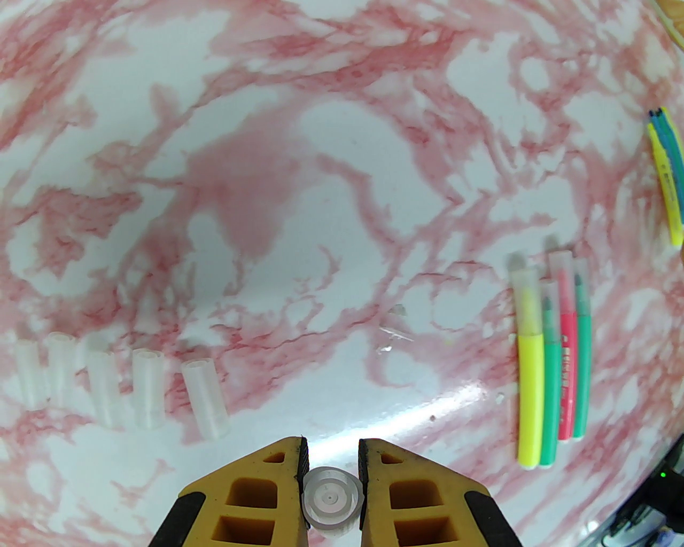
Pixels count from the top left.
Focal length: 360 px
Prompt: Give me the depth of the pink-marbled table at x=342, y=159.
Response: Roughly 0.159 m.

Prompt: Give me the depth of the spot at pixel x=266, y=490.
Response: Roughly 0.070 m.

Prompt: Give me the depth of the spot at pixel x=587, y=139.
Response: Roughly 0.188 m.

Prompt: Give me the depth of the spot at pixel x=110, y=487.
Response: Roughly 0.146 m.

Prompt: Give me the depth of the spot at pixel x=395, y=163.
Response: Roughly 0.163 m.

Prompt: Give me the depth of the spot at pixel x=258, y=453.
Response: Roughly 0.078 m.

